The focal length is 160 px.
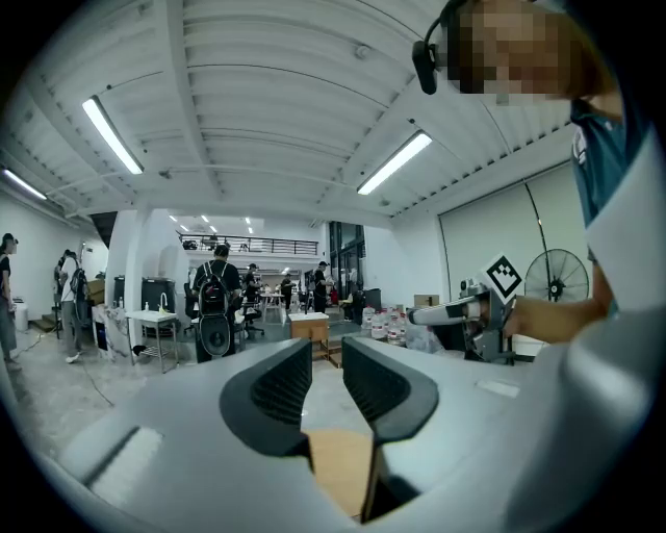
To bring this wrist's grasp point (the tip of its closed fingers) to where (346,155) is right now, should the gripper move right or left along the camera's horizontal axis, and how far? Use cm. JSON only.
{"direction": "right", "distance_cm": 21.3}

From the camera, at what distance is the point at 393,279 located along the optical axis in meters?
3.927

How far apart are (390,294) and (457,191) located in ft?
9.363

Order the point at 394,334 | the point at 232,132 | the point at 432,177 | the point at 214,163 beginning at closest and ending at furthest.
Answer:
the point at 232,132 → the point at 214,163 → the point at 432,177 → the point at 394,334

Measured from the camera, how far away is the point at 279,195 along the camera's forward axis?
2.735m

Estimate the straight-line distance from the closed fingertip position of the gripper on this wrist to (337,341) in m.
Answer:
3.054

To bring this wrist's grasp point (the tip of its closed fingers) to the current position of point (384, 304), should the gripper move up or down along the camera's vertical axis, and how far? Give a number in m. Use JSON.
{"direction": "down", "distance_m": 1.074}

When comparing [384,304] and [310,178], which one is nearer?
[310,178]

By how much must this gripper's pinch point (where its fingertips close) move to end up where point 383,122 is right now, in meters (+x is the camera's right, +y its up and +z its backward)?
(0.562, 1.558, -1.162)

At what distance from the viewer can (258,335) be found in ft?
9.160

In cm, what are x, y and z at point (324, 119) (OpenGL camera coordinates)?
(-5.7, 153.1, -130.1)

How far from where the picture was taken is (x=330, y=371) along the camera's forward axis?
206.7cm

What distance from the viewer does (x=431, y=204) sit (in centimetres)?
288.8

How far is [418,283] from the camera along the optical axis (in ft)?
10.602

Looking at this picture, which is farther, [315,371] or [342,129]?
[315,371]

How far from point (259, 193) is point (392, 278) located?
3662 mm

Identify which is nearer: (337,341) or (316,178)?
(316,178)

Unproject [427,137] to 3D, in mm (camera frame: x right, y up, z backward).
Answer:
(945, 1227, -1126)

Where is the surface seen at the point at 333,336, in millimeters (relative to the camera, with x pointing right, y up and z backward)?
(80, -1485, -3035)

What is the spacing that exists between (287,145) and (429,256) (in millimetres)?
3251

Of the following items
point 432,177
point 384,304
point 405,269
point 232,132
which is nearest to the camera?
point 232,132

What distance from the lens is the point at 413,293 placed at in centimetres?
334.1

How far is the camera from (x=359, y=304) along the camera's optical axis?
3.919 meters

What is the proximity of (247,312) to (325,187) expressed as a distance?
2.688 meters

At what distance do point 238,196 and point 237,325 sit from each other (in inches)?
86.81

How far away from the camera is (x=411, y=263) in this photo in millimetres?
3434

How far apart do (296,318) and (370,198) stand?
268.3cm
